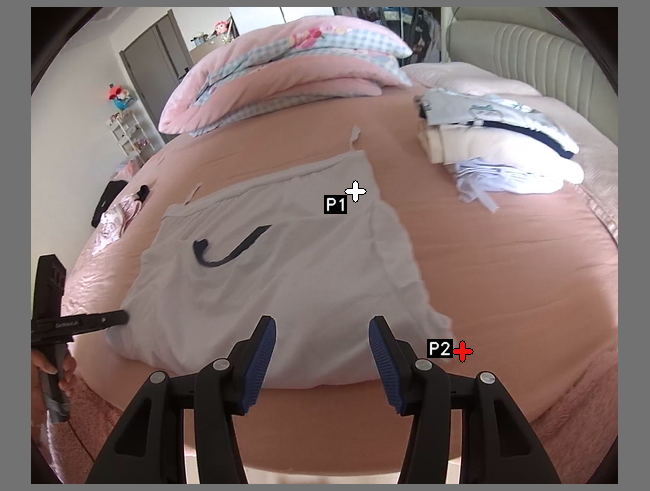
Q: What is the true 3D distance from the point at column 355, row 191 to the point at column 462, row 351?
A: distance from the point at column 355, row 191 to the point at column 462, row 351 is roughly 20.7 centimetres
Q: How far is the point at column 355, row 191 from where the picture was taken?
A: The depth at the point at column 355, row 191 is 26.1 centimetres.
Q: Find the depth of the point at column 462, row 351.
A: The point at column 462, row 351 appears at a camera distance of 13.1 centimetres.
